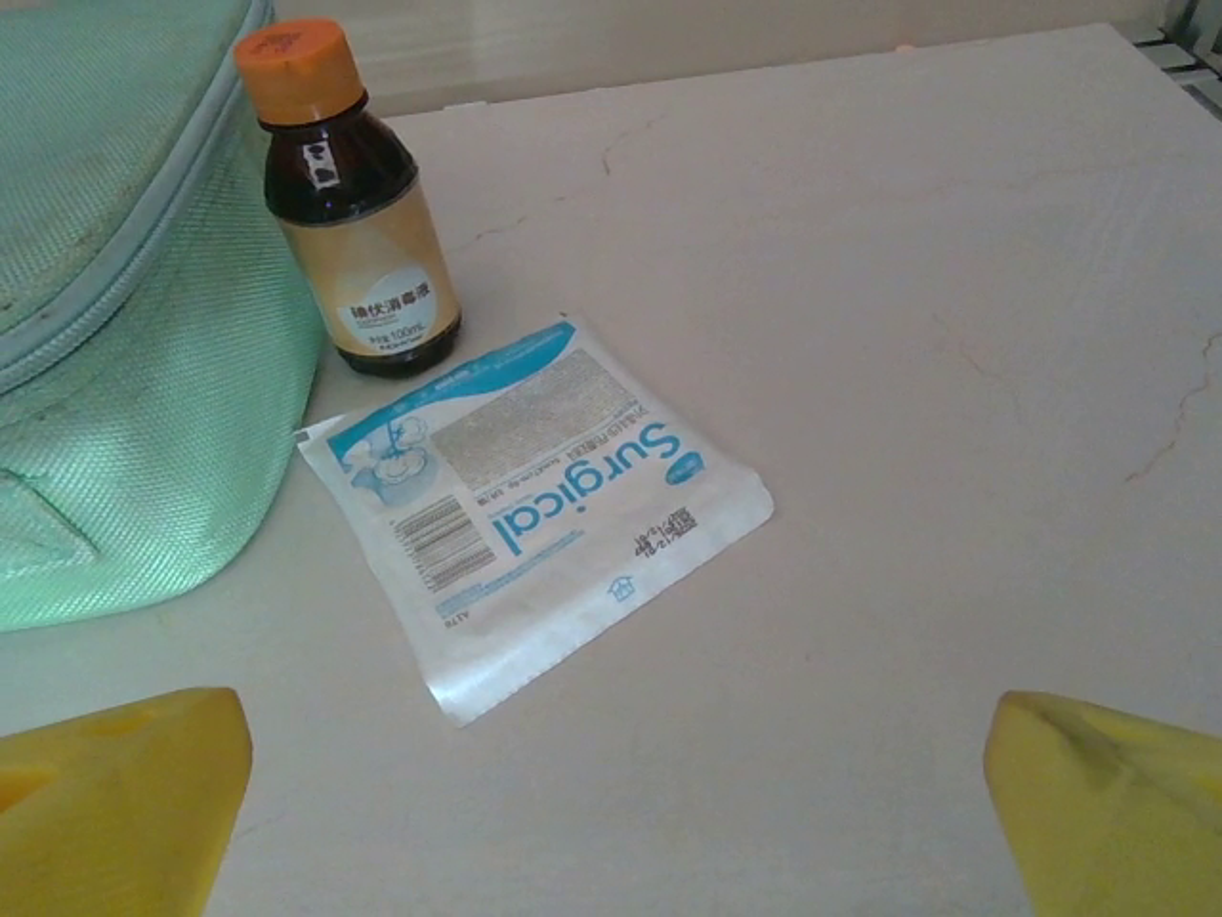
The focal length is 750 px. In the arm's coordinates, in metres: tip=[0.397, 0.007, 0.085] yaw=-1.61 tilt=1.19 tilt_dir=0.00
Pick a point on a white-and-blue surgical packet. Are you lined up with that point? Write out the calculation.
White-and-blue surgical packet: at (535, 497)
Spot straight below the gripper: (654, 865)
Error right in the picture ≈ -0.029 m
Error up in the picture ≈ 0.090 m
Picture right, in the arm's axes = (cos(yaw), sin(yaw)) = (cos(-1.61), sin(-1.61)) = (-0.039, -0.999)
Picture up, in the arm's axes = (-sin(yaw), cos(yaw)) = (0.999, -0.039)
Move = error right × picture right + error up × picture up = -0.029 × (-0.039, -0.999) + 0.090 × (0.999, -0.039) = (0.091, 0.025) m
Target = tip + move = (0.397, 0.007) + (0.091, 0.025) = (0.488, 0.032) m
Length of the move = √(0.091² + 0.025²) = 0.094 m
Lined up (within 0.02 m)? 0.094 ≥ 0.02, so no
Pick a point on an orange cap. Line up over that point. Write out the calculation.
Orange cap: at (302, 73)
Spot straight below the gripper: (654, 865)
Error right in the picture ≈ -0.075 m
Error up in the picture ≈ 0.155 m
Picture right, in the arm's axes = (cos(yaw), sin(yaw)) = (cos(-1.61), sin(-1.61)) = (-0.039, -0.999)
Picture up, in the arm's axes = (-sin(yaw), cos(yaw)) = (0.999, -0.039)
Move = error right × picture right + error up × picture up = -0.075 × (-0.039, -0.999) + 0.155 × (0.999, -0.039) = (0.158, 0.069) m
Target = tip + move = (0.397, 0.007) + (0.158, 0.069) = (0.555, 0.076) m
Length of the move = √(0.158² + 0.069²) = 0.172 m
Already lined up (within 0.02 m)? 0.172 ≥ 0.02, so no
